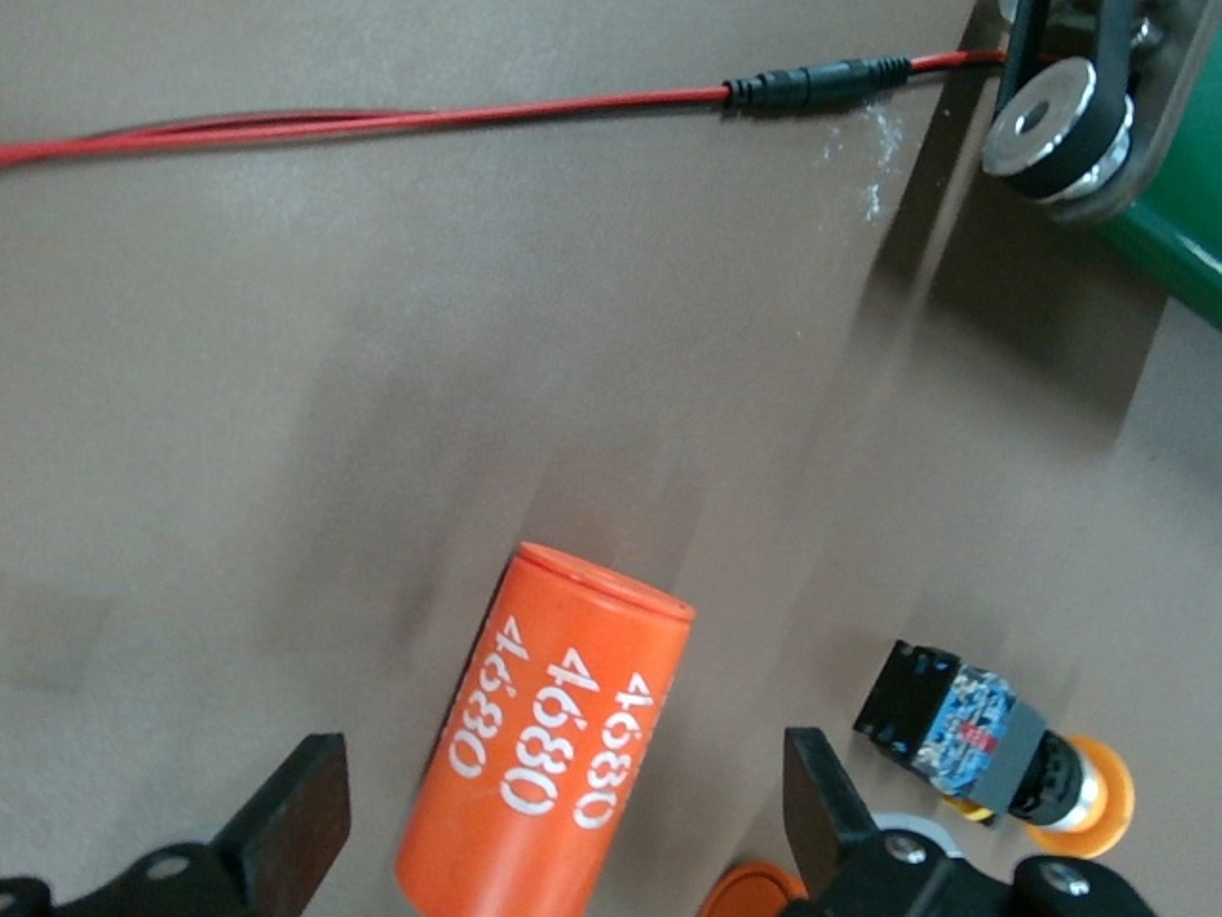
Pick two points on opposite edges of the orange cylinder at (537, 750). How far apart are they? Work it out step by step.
Actual size ≈ 4.5 cm
Edges: (448, 717), (632, 786)
Apparent size = √((632 - 448)² + (786 - 717)²) = 197 px
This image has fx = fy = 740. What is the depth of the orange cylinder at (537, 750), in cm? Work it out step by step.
Depth = focal length · actual size / apparent size = 740 · 4.5 / 197 = 16.9 cm
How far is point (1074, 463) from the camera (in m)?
0.254
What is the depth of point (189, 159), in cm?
16.8
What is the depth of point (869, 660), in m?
0.232
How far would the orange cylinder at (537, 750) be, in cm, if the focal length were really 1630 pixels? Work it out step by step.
Depth = focal length · actual size / apparent size = 1630 · 4.5 / 197 = 37.2 cm
